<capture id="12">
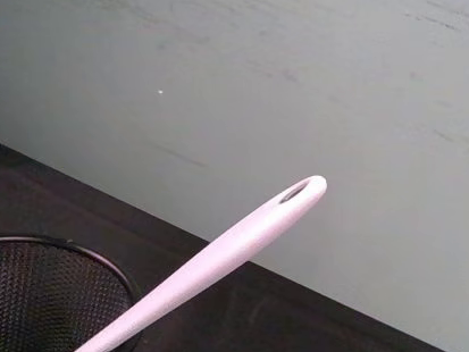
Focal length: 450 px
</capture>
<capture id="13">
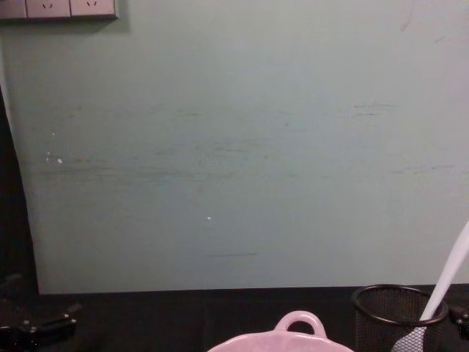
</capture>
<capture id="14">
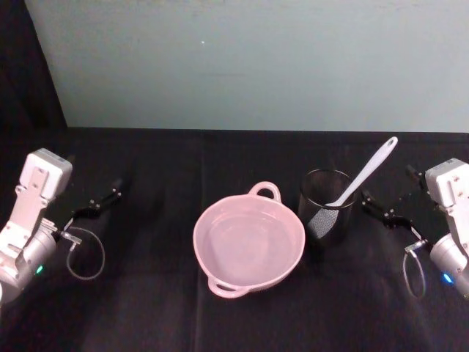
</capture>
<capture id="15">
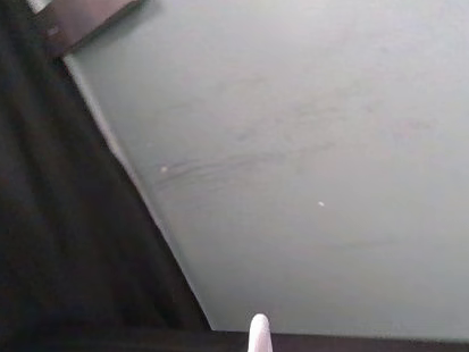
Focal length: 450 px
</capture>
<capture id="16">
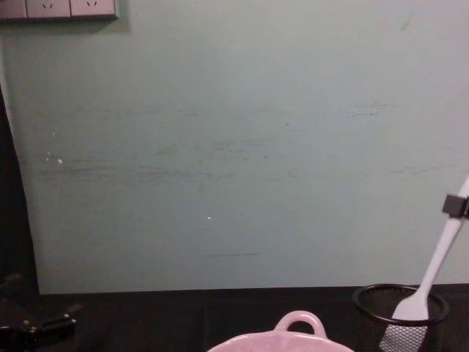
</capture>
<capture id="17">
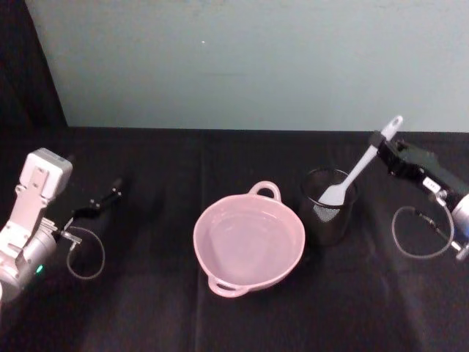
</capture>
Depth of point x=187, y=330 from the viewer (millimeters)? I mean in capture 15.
626
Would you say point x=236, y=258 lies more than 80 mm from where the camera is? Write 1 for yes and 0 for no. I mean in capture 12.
1
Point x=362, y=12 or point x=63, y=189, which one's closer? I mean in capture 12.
point x=63, y=189
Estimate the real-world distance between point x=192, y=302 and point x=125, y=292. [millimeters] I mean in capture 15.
162
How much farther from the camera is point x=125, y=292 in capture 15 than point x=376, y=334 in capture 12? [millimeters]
643
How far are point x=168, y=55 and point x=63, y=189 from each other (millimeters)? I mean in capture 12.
363
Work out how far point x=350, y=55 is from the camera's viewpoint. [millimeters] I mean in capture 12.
652
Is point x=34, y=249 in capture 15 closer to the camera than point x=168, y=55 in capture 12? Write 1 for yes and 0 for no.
0
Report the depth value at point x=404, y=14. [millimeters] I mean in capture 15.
618
